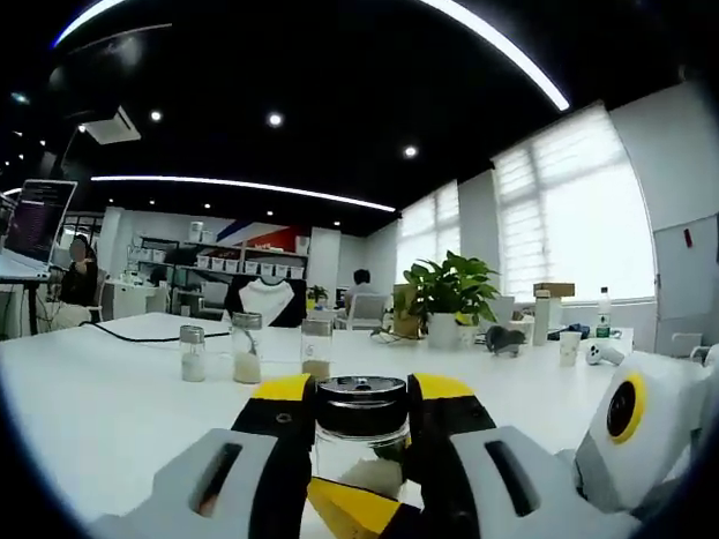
Operator: Is the potted green plant at [451, 297] nearer to the point the photo was taken from than the black shaker lid at [360, 427]? Reply YES or NO.
Robot: NO
Operator: Is the spot at [200, 309] nearer to the point the photo was taken from than the spot at [435, 311]? Reply YES or NO.
Robot: NO
Operator: Is the spot at [532, 152] nearer to the point the photo was taken from than the spot at [293, 356]? Reply YES or NO.
Robot: NO
